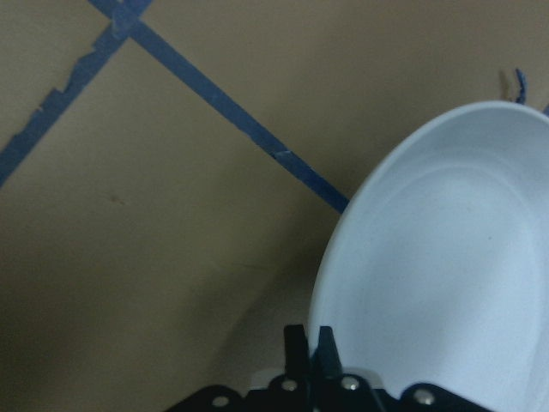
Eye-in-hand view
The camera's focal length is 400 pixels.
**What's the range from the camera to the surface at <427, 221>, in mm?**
~198 millimetres

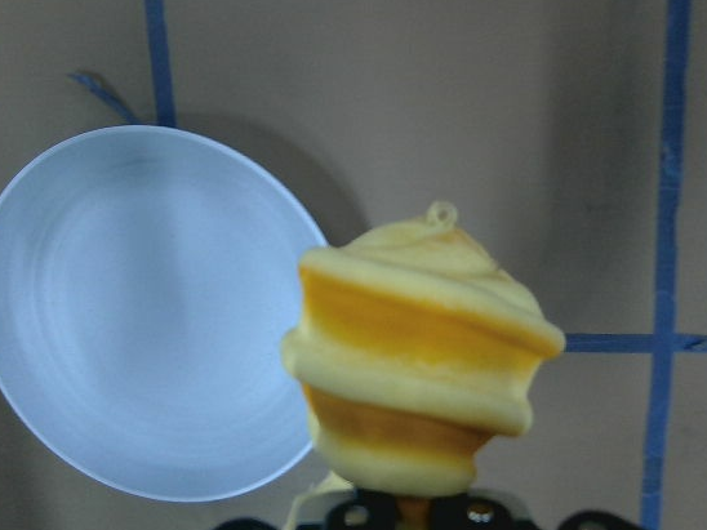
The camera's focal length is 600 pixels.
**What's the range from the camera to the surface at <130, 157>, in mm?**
~297 millimetres

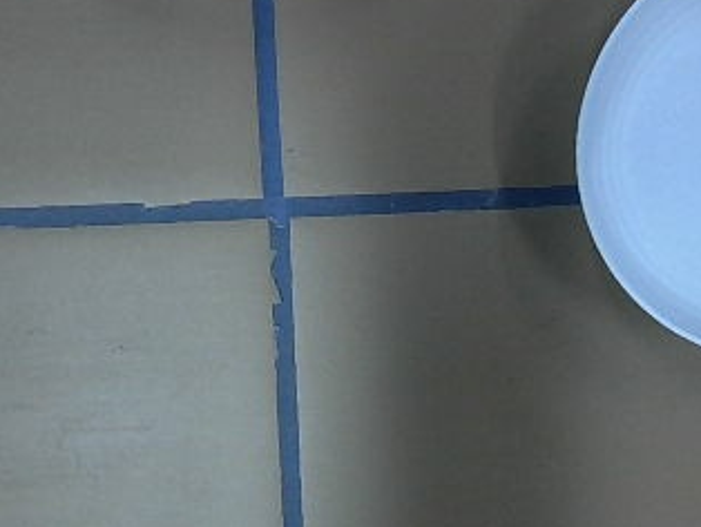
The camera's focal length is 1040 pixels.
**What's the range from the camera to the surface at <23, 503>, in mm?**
~521 millimetres

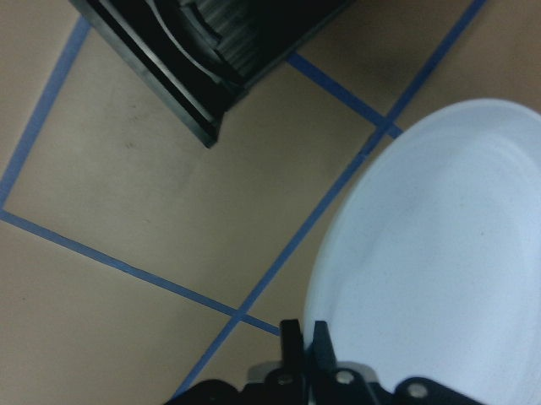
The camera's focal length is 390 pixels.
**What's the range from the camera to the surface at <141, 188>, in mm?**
~341 millimetres

